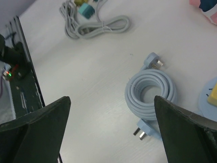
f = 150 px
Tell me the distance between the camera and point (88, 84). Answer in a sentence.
The camera is 42.0 cm from point (88, 84).
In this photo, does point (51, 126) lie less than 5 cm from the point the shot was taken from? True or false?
False
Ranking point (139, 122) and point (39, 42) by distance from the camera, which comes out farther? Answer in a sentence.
Point (39, 42) is further.
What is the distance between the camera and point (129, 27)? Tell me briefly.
Estimated at 42.2 cm.
